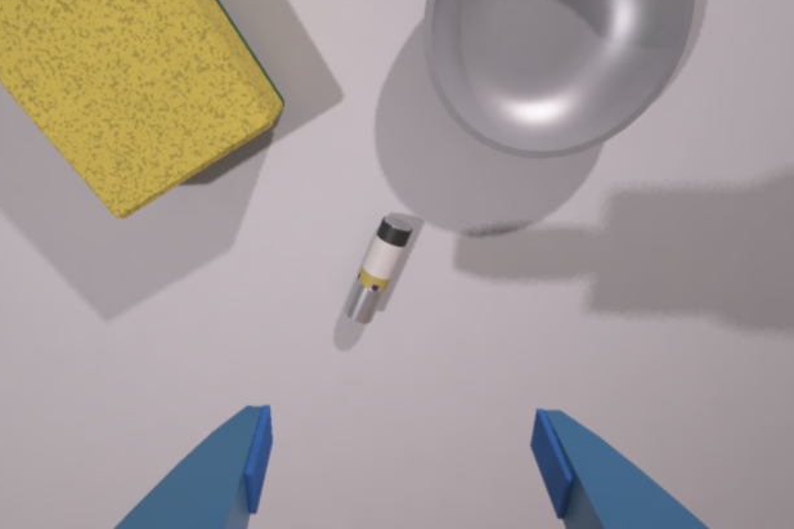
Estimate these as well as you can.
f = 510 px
| lateral move to align with the bowl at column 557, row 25 (millimetres) | right: 65 |
| gap fingertips the battery (millimetres) | 95 |
| delta to the sponge (gripper frame) (millimetres) | left: 96, up: 95, forward: 66 |
